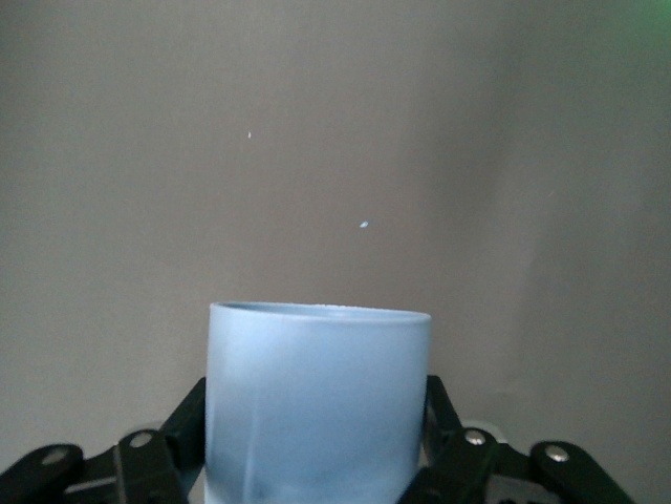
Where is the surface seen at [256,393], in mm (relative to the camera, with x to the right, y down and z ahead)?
(-24, 41, 119)

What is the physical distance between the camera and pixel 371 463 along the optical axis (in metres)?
0.120

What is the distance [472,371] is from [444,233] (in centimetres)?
17.1

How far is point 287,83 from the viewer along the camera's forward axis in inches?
17.19

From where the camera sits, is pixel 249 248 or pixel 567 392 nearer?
pixel 249 248

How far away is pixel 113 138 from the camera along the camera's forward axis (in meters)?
0.436

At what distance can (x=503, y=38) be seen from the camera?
17.33 inches

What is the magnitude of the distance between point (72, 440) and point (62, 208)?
273 millimetres

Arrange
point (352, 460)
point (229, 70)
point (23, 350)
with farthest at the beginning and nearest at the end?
point (23, 350) → point (229, 70) → point (352, 460)

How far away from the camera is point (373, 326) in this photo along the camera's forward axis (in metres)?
0.119

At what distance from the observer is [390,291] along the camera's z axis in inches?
18.52

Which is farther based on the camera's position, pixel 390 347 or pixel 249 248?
pixel 249 248

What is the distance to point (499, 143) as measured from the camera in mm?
454

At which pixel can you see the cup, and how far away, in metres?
(317, 403), 0.116 metres

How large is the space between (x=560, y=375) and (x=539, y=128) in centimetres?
29.6

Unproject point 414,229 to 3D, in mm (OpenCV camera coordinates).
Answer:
(87, -27, 463)

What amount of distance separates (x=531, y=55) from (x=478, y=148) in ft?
0.379

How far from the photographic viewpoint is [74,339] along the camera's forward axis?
46.1cm
